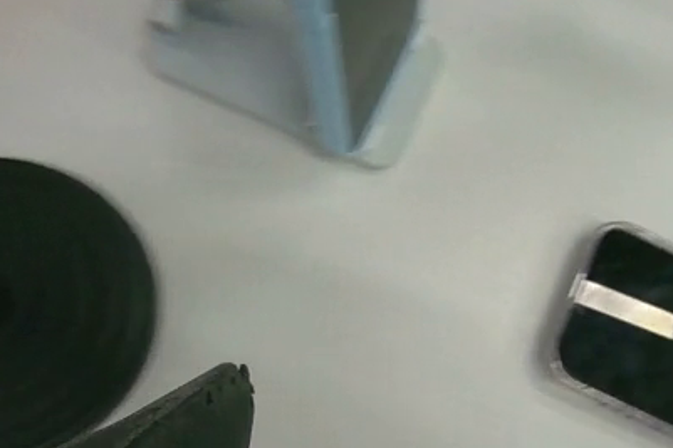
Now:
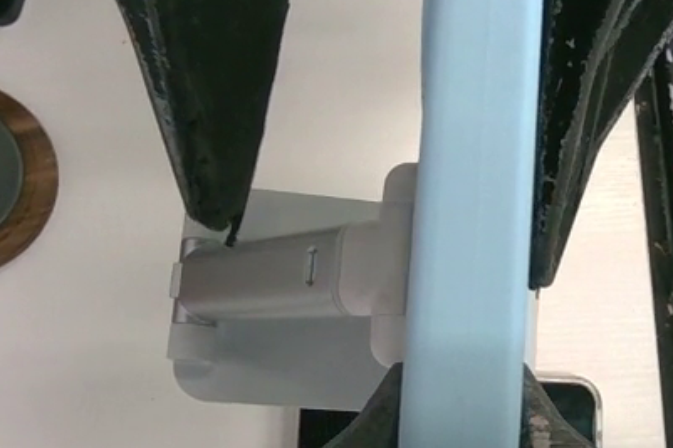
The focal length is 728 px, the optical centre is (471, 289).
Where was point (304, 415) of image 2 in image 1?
[594, 259]
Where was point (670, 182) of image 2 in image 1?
out of view
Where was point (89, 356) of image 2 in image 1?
[406, 113]
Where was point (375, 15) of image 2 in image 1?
out of view
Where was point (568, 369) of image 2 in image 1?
out of view
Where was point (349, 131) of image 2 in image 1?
out of view
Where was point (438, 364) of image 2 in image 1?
moved
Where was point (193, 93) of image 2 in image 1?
moved
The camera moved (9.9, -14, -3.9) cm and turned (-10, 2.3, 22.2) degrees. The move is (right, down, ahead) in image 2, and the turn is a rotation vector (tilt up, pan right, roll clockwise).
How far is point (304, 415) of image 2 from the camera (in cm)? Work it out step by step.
Same point in image 1: (594, 259)
Lens distortion: small
Corrected for the turn = (594, 259) rotated by (10, -2.3, -22.2) degrees = (522, 93)
Shift in y = 93 - 415 = -322 px
Pixels from centre = 93 - 289 = -196 px
Depth = (focal length * move down - pixels from centre * move ahead) / shift = (728 * (-14) - (-196) * (-3.9)) / (-322) = (-10192 - 764.4) / (-322) = -10956.4 / (-322) = 34.0 cm
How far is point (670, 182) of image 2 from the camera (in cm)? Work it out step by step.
Same point in image 1: out of view, so can't triangulate
Depth: about 39.7 cm
